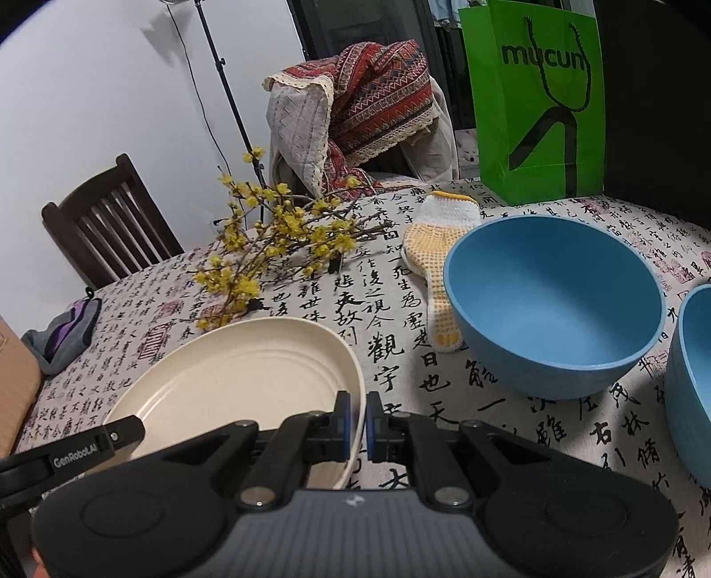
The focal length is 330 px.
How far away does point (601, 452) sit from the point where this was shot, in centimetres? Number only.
15.2
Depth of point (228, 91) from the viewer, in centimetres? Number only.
114.8
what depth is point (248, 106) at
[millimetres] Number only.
1246
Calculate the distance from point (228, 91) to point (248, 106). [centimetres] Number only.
13.1
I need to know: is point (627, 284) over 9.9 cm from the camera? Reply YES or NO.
YES
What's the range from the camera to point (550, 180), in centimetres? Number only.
35.4
